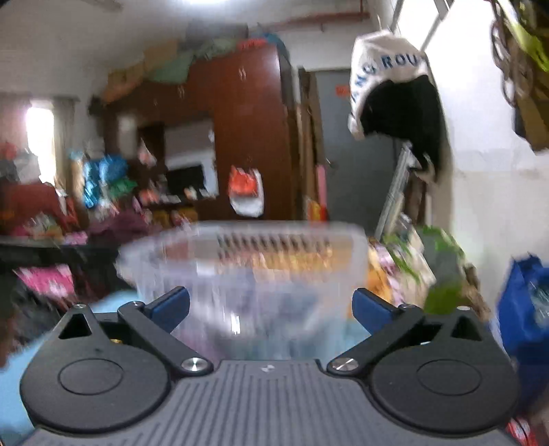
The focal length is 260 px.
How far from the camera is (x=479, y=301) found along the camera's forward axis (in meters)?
0.66

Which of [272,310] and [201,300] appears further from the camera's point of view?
[201,300]

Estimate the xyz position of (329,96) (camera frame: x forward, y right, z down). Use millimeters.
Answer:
(2393, 603, -1398)

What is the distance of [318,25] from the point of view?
91.88 inches

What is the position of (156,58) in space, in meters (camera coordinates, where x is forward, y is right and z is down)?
(2.510, -1.498, -2.200)

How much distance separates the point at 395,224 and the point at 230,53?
2347mm

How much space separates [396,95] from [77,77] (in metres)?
4.29

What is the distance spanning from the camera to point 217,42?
2245 mm

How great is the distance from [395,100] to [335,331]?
1.23 metres

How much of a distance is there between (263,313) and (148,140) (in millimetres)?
3434

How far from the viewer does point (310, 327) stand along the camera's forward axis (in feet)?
0.68

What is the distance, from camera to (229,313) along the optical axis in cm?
23.0

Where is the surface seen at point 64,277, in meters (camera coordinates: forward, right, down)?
(1.042, -1.138, 0.266)

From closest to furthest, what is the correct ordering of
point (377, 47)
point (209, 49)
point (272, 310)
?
point (272, 310)
point (377, 47)
point (209, 49)

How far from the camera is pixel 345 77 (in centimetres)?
229.7

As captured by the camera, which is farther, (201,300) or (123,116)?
(123,116)

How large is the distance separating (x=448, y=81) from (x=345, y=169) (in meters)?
1.75

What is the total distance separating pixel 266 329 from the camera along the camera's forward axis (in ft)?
0.72

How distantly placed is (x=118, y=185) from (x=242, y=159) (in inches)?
64.52

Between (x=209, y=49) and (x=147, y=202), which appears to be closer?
(x=209, y=49)

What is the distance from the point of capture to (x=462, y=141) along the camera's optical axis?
2.642 feet

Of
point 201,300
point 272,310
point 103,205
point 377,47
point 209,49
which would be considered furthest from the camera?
point 103,205

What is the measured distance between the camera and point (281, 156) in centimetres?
239.1
